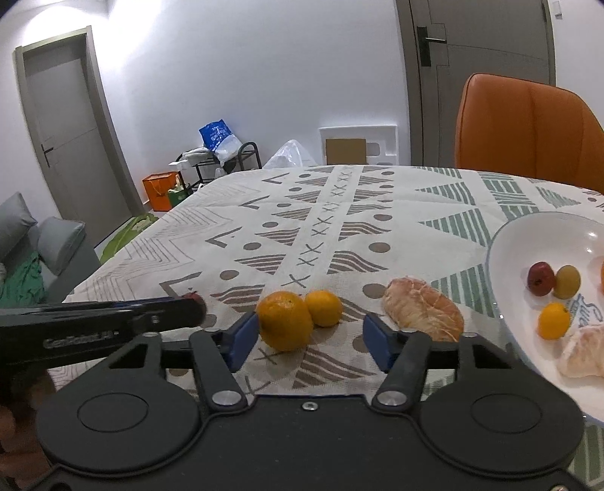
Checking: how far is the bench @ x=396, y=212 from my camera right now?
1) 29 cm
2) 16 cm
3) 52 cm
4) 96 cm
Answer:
1
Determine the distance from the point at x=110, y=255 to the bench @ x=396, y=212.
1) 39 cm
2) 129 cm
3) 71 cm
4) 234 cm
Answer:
4
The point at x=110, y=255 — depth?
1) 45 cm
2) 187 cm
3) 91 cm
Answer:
2
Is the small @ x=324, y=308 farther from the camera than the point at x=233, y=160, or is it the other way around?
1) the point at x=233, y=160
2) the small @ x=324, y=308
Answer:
1
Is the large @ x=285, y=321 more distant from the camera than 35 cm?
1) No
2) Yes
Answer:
1
